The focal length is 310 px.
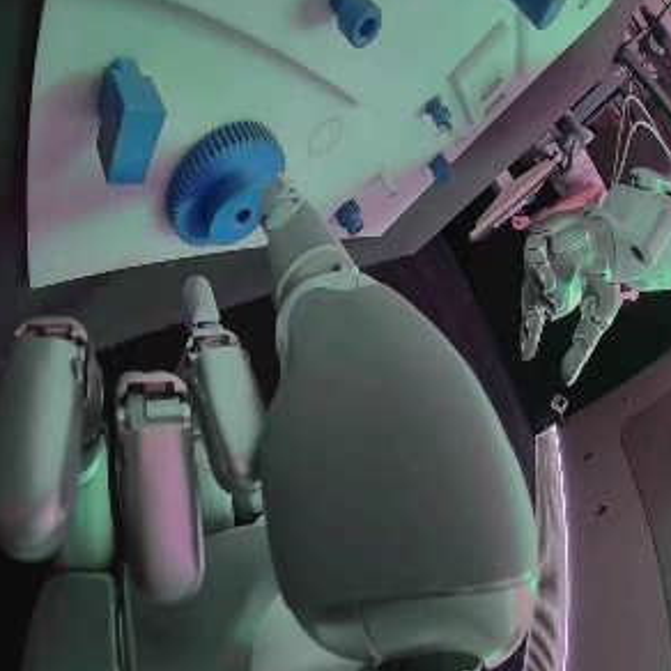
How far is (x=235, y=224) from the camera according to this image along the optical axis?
0.443 ft

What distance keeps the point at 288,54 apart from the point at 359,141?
106 mm

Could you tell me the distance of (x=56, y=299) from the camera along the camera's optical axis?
0.12m

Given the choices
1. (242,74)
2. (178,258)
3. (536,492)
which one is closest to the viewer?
(242,74)

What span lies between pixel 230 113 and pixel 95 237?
74mm

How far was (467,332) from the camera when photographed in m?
2.15

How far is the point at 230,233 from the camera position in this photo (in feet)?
0.45

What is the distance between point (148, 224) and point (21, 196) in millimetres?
62

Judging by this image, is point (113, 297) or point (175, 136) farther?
point (113, 297)

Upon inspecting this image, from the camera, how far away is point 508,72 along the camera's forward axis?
20.7cm

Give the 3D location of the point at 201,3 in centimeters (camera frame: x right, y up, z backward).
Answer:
(-3.1, 6.9, -5.6)

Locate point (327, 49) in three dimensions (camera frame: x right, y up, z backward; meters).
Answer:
(0.000, 0.086, -0.098)

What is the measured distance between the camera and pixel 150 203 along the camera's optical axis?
116mm

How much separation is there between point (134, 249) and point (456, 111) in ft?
0.84

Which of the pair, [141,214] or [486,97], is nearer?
[141,214]

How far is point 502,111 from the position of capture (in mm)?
286

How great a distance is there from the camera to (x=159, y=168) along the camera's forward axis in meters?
0.10

